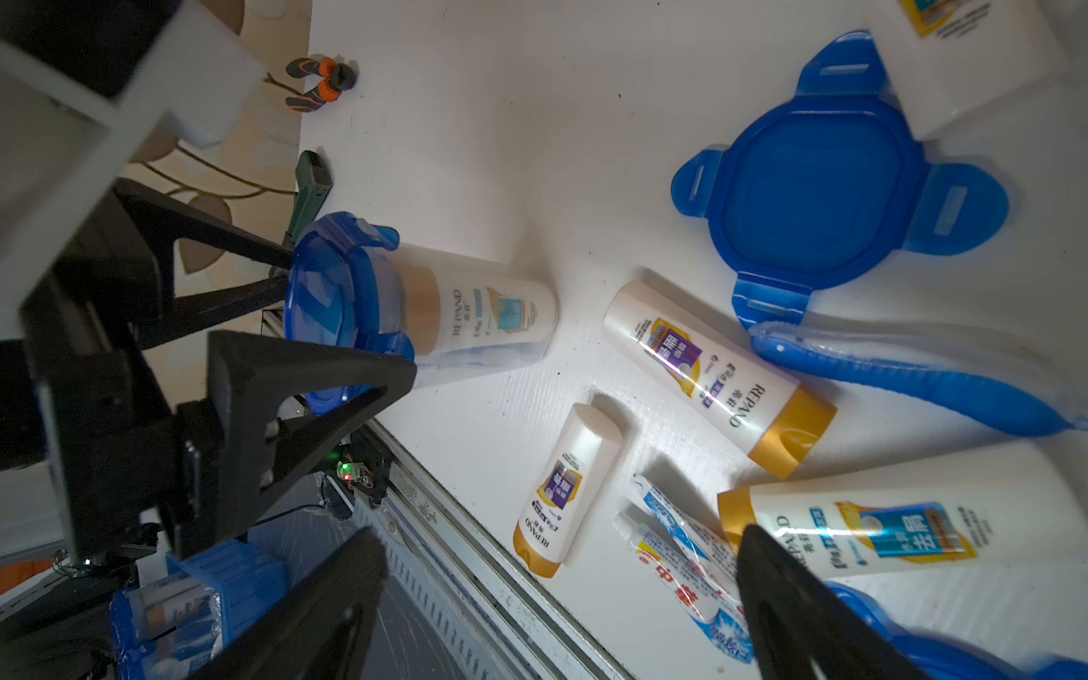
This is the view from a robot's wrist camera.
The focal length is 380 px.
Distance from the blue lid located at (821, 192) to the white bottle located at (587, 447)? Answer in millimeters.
approximately 172 mm
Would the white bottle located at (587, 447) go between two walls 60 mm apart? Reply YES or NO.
YES
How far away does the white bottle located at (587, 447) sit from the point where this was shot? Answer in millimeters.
approximately 234 mm
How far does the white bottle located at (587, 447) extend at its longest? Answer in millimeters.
approximately 117 mm
